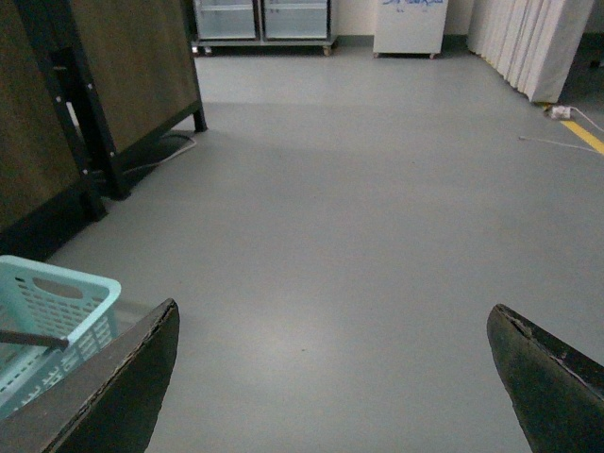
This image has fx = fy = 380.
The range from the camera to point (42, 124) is 930 millimetres.
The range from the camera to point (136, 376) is 76 millimetres.
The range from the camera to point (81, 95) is 1048 millimetres.
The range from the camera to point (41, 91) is 919 millimetres.
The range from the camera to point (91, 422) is 64 millimetres.
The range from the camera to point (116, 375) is 70 millimetres.
